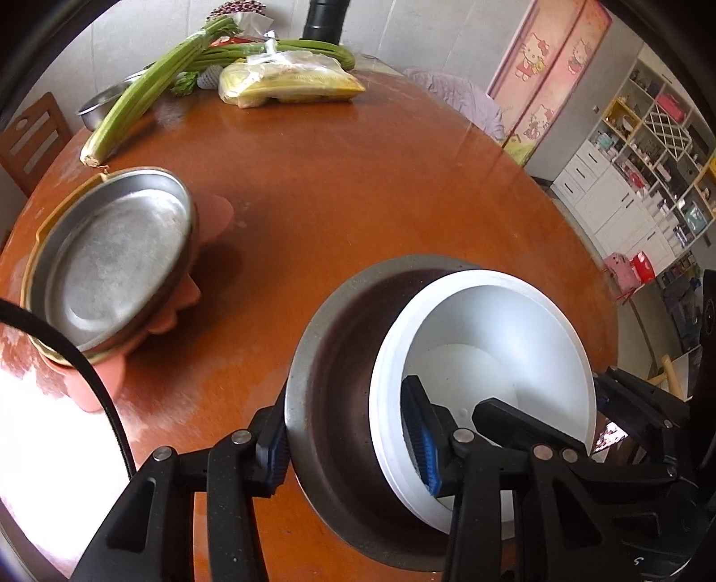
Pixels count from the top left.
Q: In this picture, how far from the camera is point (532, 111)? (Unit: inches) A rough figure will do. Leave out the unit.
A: 48
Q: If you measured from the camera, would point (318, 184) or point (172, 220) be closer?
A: point (172, 220)
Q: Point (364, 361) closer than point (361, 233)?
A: yes
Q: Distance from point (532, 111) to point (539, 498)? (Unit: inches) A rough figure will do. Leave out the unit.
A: 88
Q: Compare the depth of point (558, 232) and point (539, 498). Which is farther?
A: point (558, 232)
